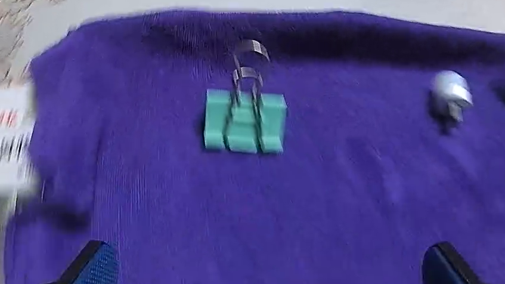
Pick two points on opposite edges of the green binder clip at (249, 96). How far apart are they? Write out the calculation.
Physical size ≈ 3.9 cm
Opposite edges: (207, 93), (284, 99)
Size in pixels = sqrt((284 - 207)^2 + (99 - 93)^2) = 77 px
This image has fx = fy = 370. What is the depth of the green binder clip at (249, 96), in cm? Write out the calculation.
Distance = focal length * physical size / size in pixels = 370 * 3.9 / 77 = 18.7 cm
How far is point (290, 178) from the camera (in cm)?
18.6
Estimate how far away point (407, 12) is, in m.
0.282
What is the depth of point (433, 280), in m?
0.097
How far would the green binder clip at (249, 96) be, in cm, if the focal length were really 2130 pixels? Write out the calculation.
Distance = focal length * physical size / size in pixels = 2130 * 3.9 / 77 = 107.9 cm
